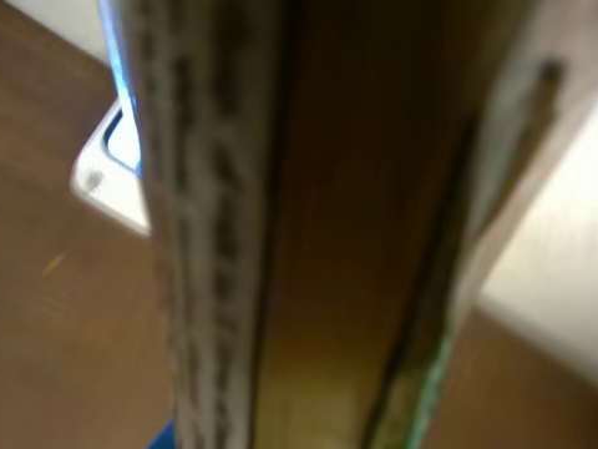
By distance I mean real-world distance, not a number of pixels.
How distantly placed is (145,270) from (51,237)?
0.282ft

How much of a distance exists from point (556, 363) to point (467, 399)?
0.650ft

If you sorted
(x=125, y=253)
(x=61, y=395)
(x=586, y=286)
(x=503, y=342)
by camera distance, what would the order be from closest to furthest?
1. (x=61, y=395)
2. (x=125, y=253)
3. (x=586, y=286)
4. (x=503, y=342)

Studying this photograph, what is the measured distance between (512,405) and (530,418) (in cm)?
3.5

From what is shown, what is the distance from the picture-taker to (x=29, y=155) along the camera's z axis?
0.361 m

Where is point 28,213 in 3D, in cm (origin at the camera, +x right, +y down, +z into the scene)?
(-24.1, -0.9, 34.5)

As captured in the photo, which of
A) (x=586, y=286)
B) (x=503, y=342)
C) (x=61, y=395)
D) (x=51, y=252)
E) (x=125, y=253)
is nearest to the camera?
(x=61, y=395)

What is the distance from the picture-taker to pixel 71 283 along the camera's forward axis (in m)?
0.344

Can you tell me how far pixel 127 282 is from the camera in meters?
0.367

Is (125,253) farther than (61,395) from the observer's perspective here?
Yes

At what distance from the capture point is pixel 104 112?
40.9 cm

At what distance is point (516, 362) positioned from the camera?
0.576 meters

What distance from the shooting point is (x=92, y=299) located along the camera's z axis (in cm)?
34.9

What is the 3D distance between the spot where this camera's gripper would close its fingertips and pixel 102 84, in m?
0.425

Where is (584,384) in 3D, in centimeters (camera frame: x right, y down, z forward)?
(43.2, 24.2, 63.1)

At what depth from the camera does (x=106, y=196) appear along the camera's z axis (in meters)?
0.350

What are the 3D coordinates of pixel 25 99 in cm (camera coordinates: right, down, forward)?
(-26.5, -12.2, 37.5)

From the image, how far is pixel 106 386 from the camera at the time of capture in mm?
332

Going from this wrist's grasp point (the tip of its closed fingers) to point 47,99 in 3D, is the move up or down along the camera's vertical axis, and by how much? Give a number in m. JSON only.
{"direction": "up", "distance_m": 0.159}

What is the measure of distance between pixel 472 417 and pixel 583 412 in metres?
0.228

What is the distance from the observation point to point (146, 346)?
0.357m

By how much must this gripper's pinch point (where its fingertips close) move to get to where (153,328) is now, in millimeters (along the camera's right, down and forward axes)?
(-129, 61, 271)

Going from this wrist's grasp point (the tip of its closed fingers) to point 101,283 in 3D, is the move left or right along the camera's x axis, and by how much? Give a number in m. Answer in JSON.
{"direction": "left", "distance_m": 0.174}

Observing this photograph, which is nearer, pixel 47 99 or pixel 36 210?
pixel 36 210

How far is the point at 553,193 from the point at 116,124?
0.379 meters

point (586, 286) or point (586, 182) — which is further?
point (586, 286)

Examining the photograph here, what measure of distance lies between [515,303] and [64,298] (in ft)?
1.688
